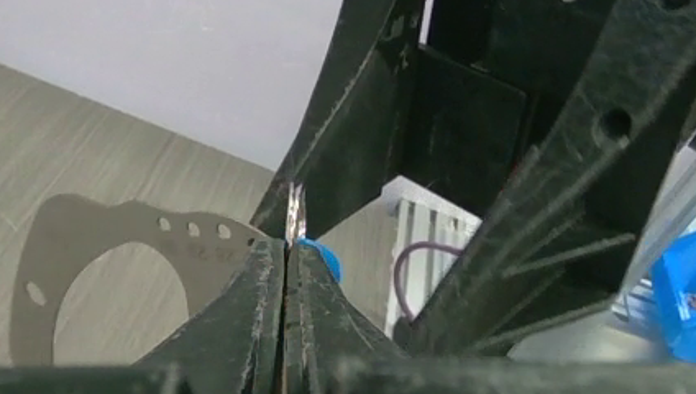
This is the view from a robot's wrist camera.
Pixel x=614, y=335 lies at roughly 87.6 centimetres from the camera.
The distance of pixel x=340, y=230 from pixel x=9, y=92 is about 42.9 centimetres.
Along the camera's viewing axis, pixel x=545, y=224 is 17.5 centimetres out.
